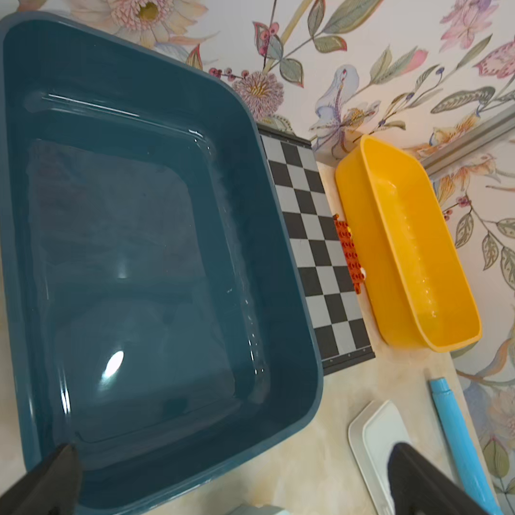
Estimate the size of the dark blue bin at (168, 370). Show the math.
Physical size ≈ 35.0 cm
Opposite edges: (130, 44), (181, 493)
Size in pixels = sqrt((181 - 130)^2 + (493 - 44)^2) = 452 px
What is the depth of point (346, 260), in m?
0.470
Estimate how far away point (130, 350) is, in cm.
28.1
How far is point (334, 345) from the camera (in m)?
0.390
